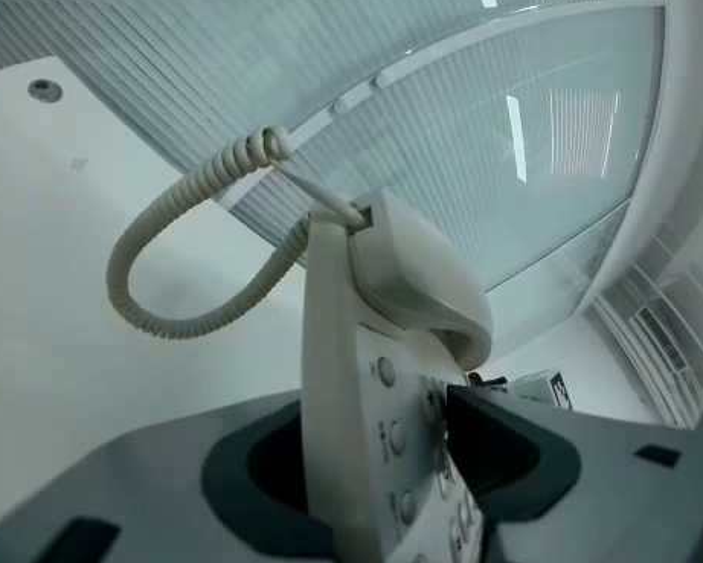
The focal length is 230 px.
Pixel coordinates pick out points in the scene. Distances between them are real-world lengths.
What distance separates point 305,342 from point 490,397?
0.066 m

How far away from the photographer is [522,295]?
3.809 ft

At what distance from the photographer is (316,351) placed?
2.45 inches

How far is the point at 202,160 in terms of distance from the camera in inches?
15.34

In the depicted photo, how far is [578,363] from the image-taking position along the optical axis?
184.1cm

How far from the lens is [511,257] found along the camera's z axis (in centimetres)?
84.3

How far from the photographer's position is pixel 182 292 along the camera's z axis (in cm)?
29.0

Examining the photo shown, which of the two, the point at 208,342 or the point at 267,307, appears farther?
the point at 267,307

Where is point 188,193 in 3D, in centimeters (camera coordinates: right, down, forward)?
(-6.9, -3.6, 8.6)

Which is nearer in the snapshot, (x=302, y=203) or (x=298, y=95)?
(x=298, y=95)

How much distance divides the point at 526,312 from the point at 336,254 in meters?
1.896

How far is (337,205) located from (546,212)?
992mm

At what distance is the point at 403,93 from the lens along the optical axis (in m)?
0.364

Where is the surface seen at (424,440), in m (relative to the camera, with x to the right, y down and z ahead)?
(0.026, 0.062, 0.075)

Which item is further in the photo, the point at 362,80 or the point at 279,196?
the point at 279,196

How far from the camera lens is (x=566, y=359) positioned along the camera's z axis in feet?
6.380

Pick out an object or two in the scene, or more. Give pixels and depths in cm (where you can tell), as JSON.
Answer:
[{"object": "telephone", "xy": [381, 397], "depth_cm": 6.3}, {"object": "table", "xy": [11, 289]}]

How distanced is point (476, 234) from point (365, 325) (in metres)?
0.781
